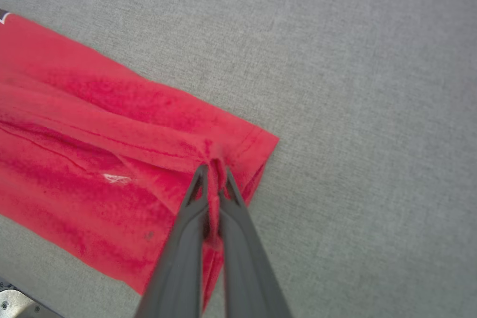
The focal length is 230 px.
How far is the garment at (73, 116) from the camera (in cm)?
17.1
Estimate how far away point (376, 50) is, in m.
0.159
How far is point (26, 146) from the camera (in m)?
0.165
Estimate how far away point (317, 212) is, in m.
0.145
